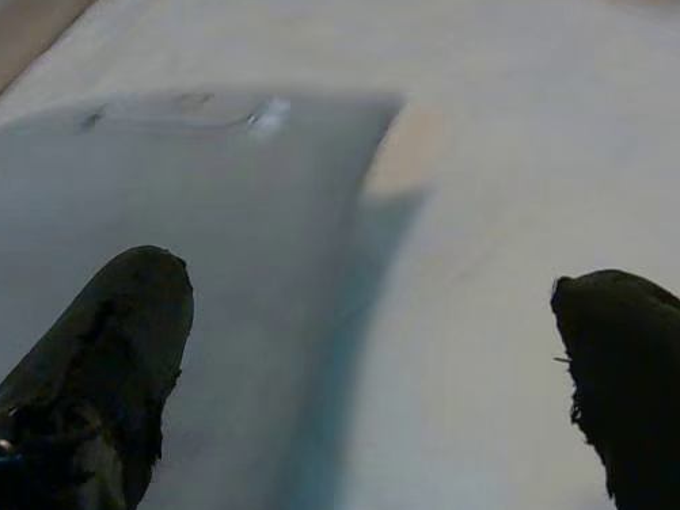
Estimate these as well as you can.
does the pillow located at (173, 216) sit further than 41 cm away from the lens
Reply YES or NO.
NO.
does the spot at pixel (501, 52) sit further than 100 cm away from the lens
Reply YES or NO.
NO.
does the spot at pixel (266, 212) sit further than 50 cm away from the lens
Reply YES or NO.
NO.
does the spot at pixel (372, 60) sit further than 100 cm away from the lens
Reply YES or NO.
NO.
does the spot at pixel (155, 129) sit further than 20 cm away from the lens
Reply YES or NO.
YES.
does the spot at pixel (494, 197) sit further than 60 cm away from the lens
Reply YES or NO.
NO.
